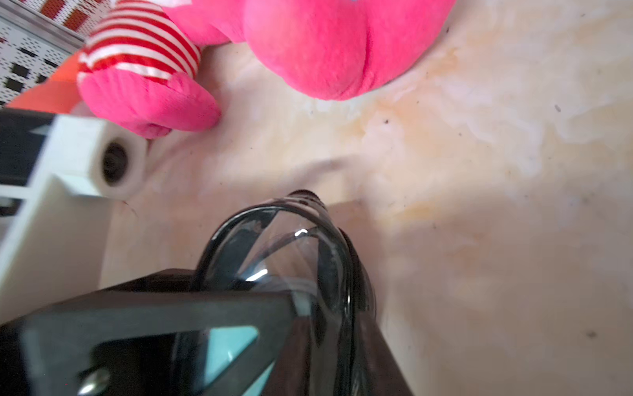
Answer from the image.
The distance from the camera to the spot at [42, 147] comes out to 4 in.
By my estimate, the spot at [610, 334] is 3 in from the camera.
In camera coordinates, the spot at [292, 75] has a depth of 4 in.
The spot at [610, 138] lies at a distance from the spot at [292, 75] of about 5 in.
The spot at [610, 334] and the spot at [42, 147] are 8 in apart.
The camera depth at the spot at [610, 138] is 3 in.
